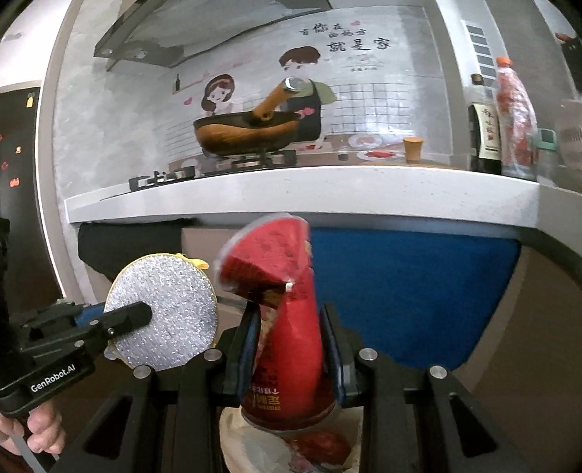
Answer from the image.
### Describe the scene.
A black gripper is in the foreground, with a blurry red object between its fingers and a pale, round object with a yellowish rim beside it. Behind is a white counter holding a wok on a stove and some bottles. The grey wall above has cartoon figures and Korean writing on it.

### depth check: the spot at (369, 95) beyond the point @ (236, 446)? Answer yes or no.
yes

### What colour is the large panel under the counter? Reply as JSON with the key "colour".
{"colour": "blue"}

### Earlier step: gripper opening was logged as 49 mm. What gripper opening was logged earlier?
The logged gripper opening was 49 mm.

